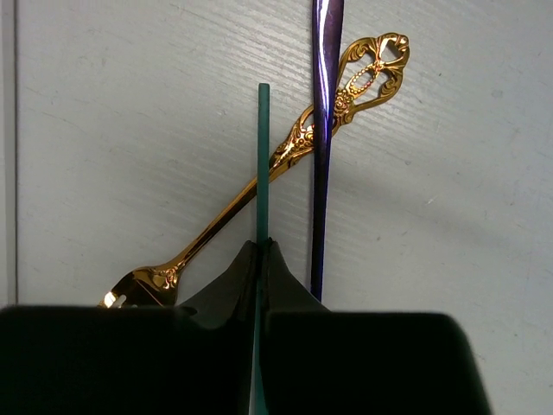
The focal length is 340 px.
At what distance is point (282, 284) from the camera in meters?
0.09

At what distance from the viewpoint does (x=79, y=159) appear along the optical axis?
142 mm

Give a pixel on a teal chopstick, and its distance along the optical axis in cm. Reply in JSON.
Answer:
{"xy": [263, 156], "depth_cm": 14.0}

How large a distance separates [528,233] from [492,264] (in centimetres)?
2.0

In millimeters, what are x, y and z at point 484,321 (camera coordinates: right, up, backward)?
(98, -51, -158)

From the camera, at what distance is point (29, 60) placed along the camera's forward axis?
13.4cm

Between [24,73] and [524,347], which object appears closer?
[24,73]

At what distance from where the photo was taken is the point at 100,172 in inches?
5.64

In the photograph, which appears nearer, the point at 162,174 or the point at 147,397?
the point at 147,397

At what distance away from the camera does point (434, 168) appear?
0.14 metres

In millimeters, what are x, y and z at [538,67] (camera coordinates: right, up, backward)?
(104, 58, -133)

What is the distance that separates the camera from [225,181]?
0.14m

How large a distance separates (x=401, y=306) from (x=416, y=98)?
0.09 m

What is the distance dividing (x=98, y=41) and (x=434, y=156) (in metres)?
0.14

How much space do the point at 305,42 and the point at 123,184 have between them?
9.5 cm

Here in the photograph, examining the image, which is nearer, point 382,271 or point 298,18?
point 298,18

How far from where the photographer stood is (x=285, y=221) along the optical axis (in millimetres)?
148

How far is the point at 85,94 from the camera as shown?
0.447 feet
